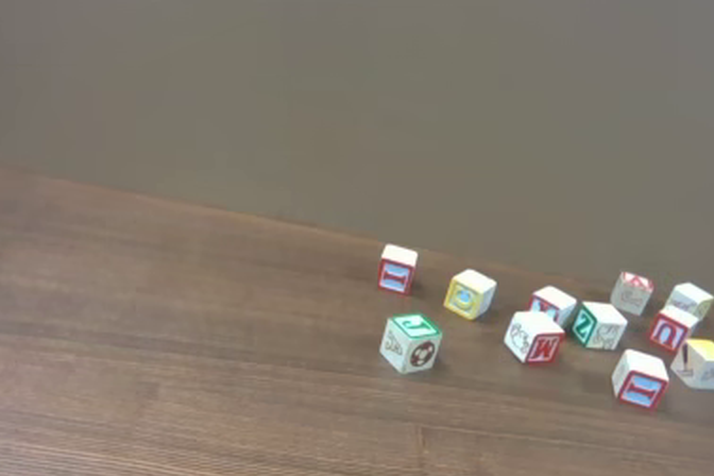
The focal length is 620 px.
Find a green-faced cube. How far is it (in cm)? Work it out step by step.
Location: (597, 329)
Edges: (576, 317), (620, 334)
Size in the image = √((620 - 576)² + (334 - 317)²) = 47 px
Physical size ≈ 3.9 cm
Distance = focal length × physical size / size in the image = 620 × 3.9 / 47 = 51.4 cm
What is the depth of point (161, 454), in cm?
32.4
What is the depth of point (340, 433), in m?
0.369
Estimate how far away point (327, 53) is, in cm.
54.2
